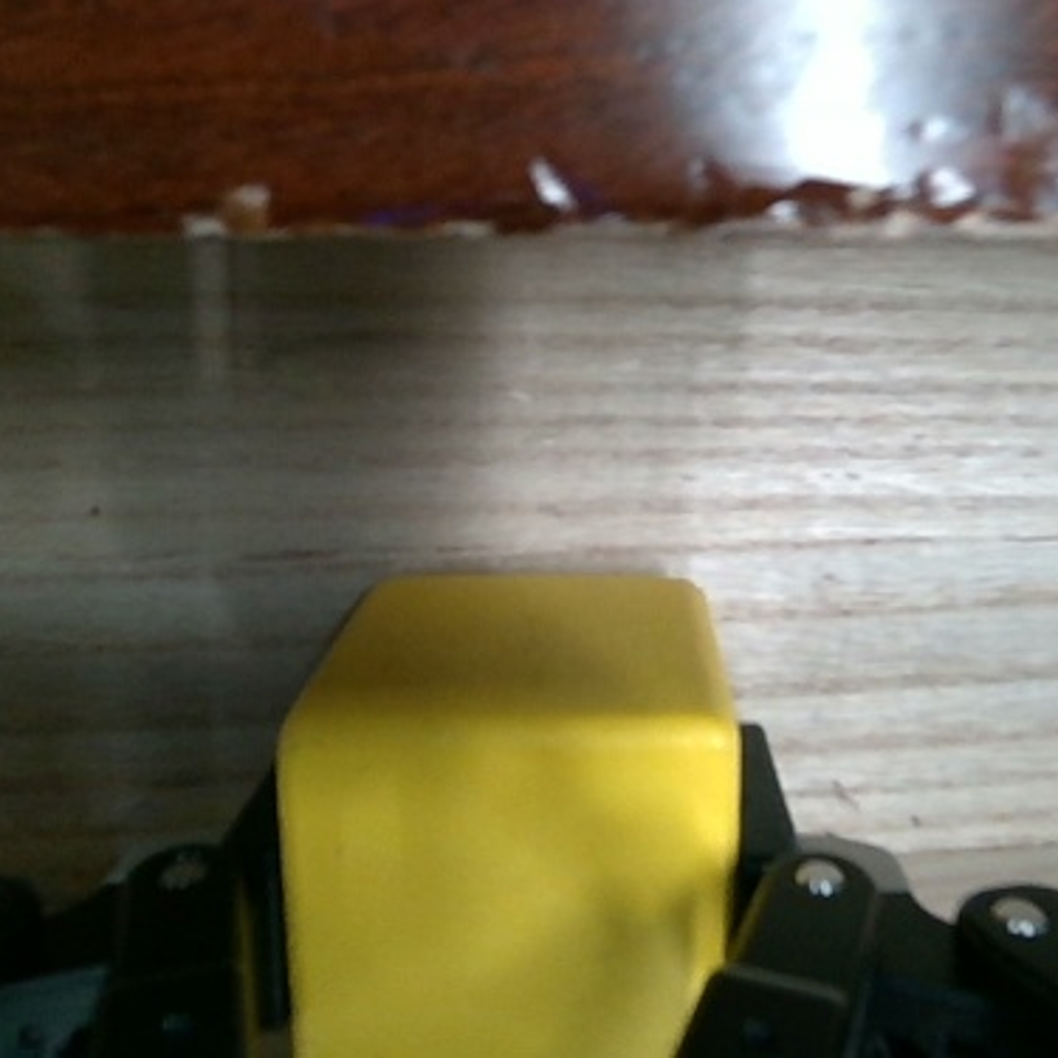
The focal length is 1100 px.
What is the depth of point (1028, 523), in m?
0.178
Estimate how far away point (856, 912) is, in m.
0.109
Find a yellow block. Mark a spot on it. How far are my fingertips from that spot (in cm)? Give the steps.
Where the fingertips would meet: at (539, 782), depth ≈ 16.4 cm
Yellow block: at (512, 754), depth ≈ 11.6 cm
Ahead = object depth − fingertip depth = 11.6 − 16.4 = -4.8 cm
Right of the fingertips ≈ 0.0 cm
Down from the fingertips ≈ -2.0 cm
Distance = √(ahead² + right² + down²) = √((-4.8)² + 0.0² + (-2.0)²) = 5.2 cm
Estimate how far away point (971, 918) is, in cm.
10.6
